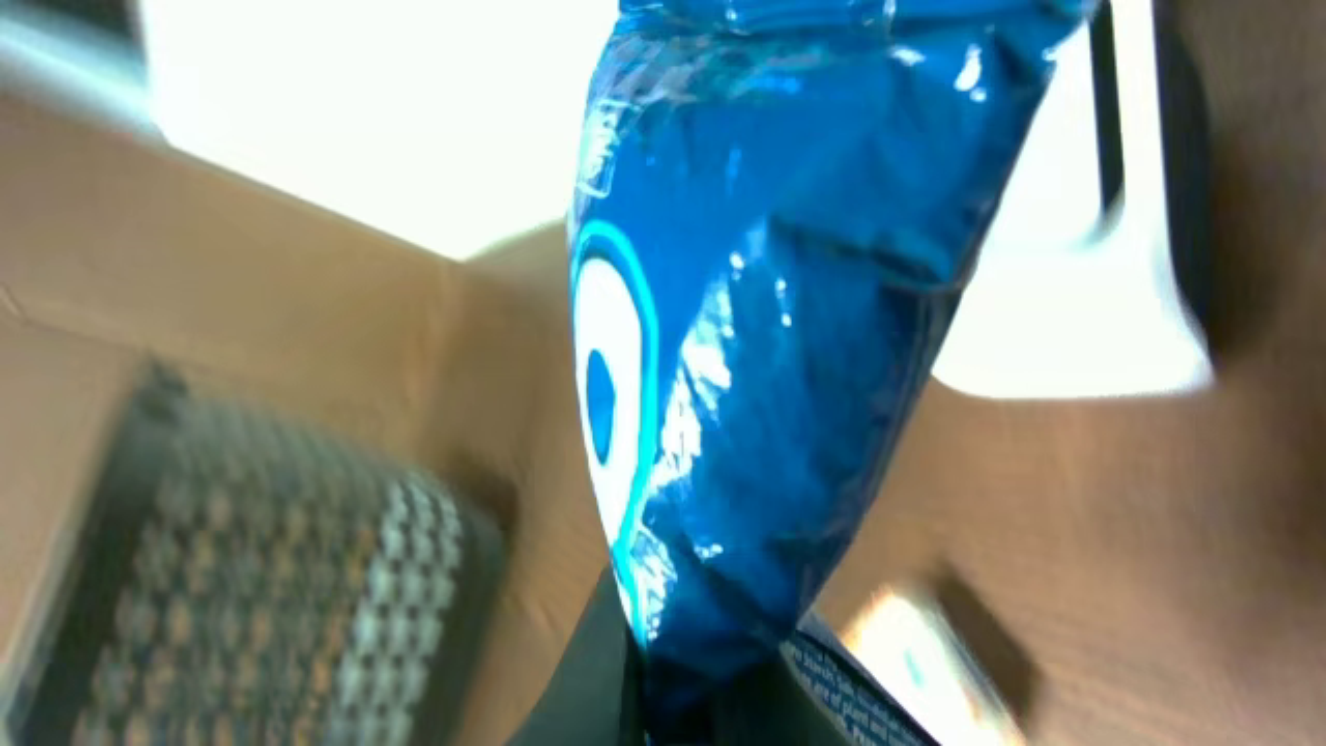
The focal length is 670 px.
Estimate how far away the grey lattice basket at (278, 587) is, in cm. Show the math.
Real size ≈ 28.3 cm
Edge pixels: (80, 553), (461, 698)
Size in pixels = sqrt((461 - 80)^2 + (698 - 553)^2) = 408 px
Depth = focal length * real size / size in pixels = 670 * 28.3 / 408 = 46.5 cm
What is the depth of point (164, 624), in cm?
40.0
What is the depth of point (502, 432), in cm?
62.4
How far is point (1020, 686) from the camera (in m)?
0.226
